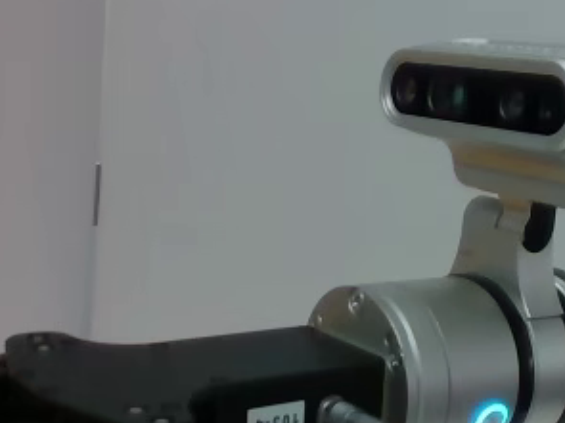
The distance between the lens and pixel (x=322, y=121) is 80.5cm.
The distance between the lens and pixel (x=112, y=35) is 83.8cm.
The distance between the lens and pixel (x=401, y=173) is 79.5cm.
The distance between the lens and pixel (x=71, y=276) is 83.6cm.
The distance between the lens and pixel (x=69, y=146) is 81.1cm.
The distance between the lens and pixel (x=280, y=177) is 81.8cm.
